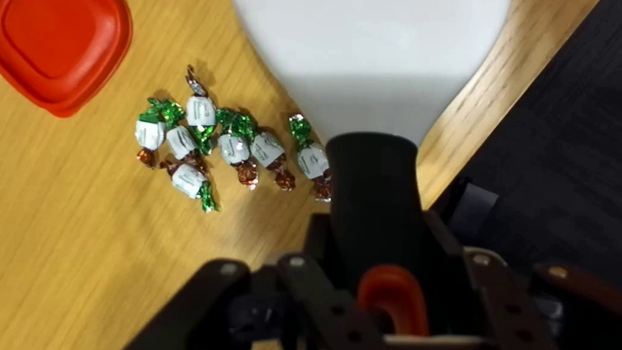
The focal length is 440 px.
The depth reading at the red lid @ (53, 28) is 0.329 metres.
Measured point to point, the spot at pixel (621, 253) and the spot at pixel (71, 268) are 1.133 metres apart.
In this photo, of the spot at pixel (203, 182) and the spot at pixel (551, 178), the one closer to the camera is the spot at pixel (203, 182).
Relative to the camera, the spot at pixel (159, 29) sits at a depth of 0.328 metres.
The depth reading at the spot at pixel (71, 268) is 0.369 metres.
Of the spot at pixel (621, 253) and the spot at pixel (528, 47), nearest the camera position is the spot at pixel (528, 47).
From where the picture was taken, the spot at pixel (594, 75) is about 0.987 metres away.
